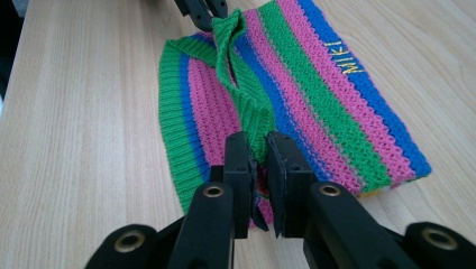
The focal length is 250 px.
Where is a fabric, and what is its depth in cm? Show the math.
Location: (259, 77)
Opposite edges: (162, 133), (373, 84)
Size in the image = sqrt((373 - 162)**2 + (133 - 84)**2) = 217 px
Real size ~ 14.0 cm
Depth = focal length * real size / size in the image = 250 * 14.0 / 217 = 16.1 cm
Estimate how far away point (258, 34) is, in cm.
19.3
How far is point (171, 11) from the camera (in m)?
0.232
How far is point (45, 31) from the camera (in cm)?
21.6
